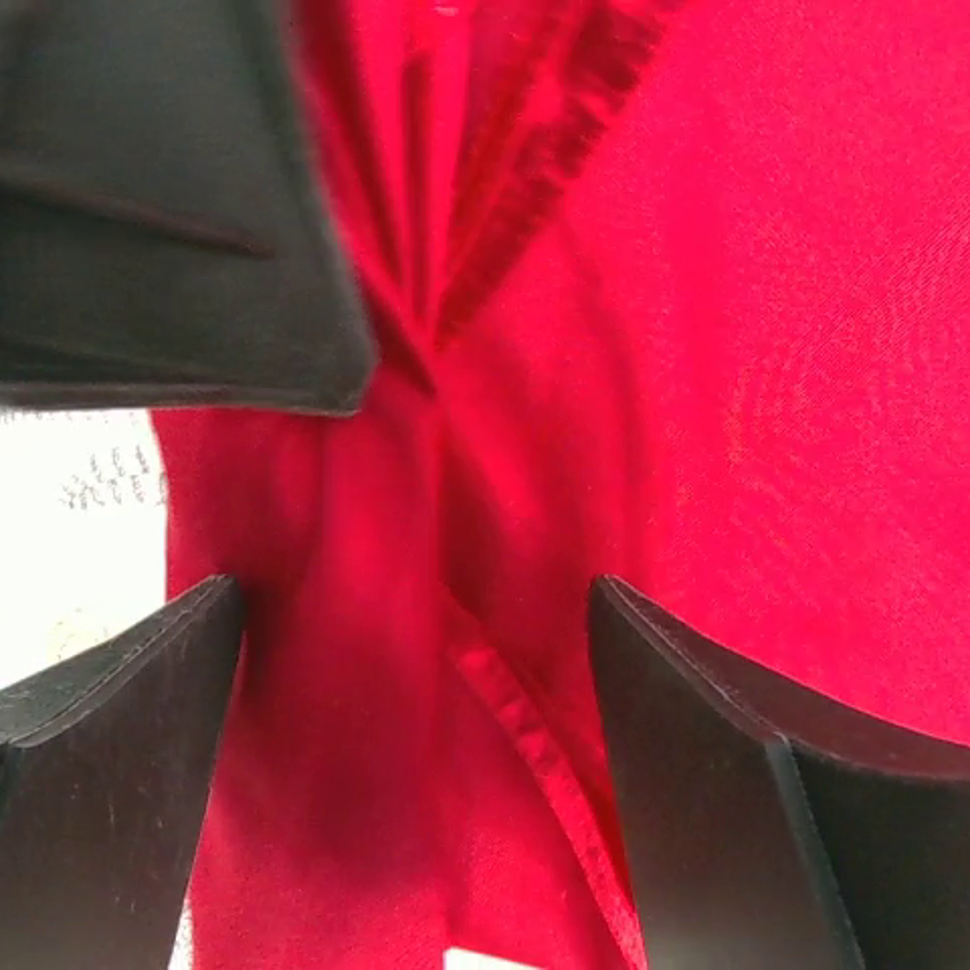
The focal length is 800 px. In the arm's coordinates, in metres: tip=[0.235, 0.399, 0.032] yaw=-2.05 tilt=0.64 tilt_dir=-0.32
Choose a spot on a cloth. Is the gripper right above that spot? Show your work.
Cloth: at (712, 263)
Where the gripper would land: (413, 592)
Error right in the image ≈ 0.053 m
Error up in the image ≈ 0.060 m
Image right, in the arm's axes = (cos(yaw), sin(yaw)) = (cos(-2.05), sin(-2.05)) = (-0.461, -0.887)
Image up, in the arm's axes = (-sin(yaw), cos(yaw)) = (0.887, -0.461)
Move = error right × image right + error up × image up = 0.053 × (-0.461, -0.887) + 0.060 × (0.887, -0.461) = (0.029, -0.075) m
Goal = tip + move = (0.235, 0.399) + (0.029, -0.075) = (0.264, 0.324) m
Distance to move = √(0.029² + (-0.075)²) = 0.080 m
Lined up (within 0.02 m)? 0.080 ≥ 0.02, so no
